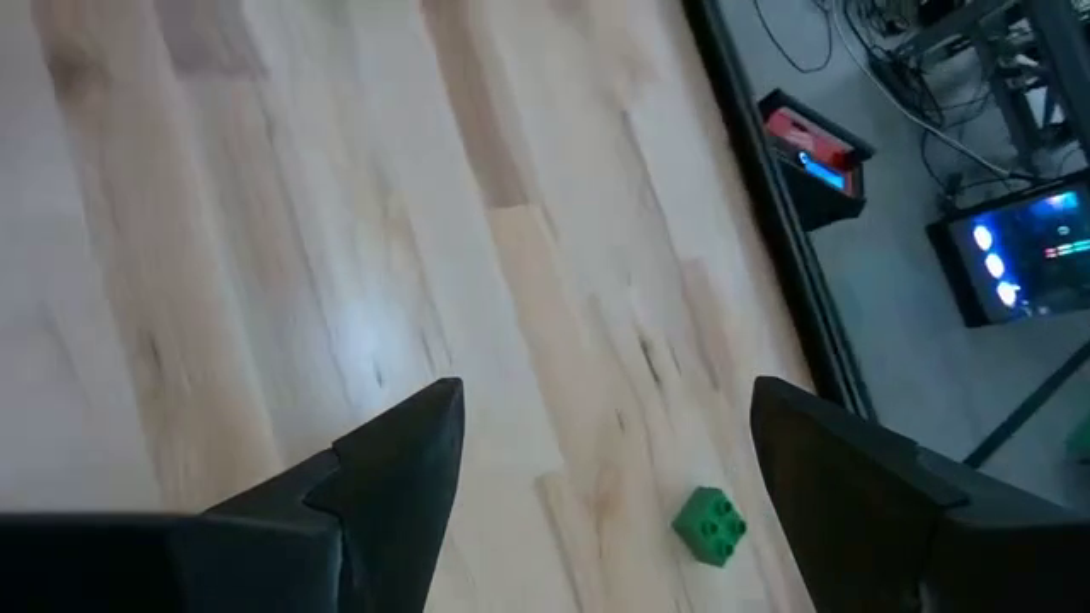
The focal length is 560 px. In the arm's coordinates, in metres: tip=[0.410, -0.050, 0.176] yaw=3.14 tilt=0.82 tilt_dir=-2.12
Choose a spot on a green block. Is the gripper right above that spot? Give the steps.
Green block: pixel (711, 523)
Going straight down, the gripper lands at: (386, 451)
Gap right in the image ~ 0.184 m
Gap up in the image ~ -0.036 m
Image right, in the arm's axes = (cos(yaw), sin(yaw)) = (cos(3.14), sin(3.14)) = (-1.000, 0.002)
Image up, in the arm's axes = (-sin(yaw), cos(yaw)) = (-0.002, -1.000)
Move = gap right * image right + gap up * image up = 0.184 * (-1.000, 0.002) + (-0.036) * (-0.002, -1.000) = (-0.184, 0.036) m
Goal = tip + move = (0.410, -0.050) + (-0.184, 0.036) = (0.226, -0.014) m
Length of the move = sqrt((-0.184)**2 + 0.036**2) = 0.187 m
Lined up (within 0.02 m)? 0.187 >= 0.02, so no
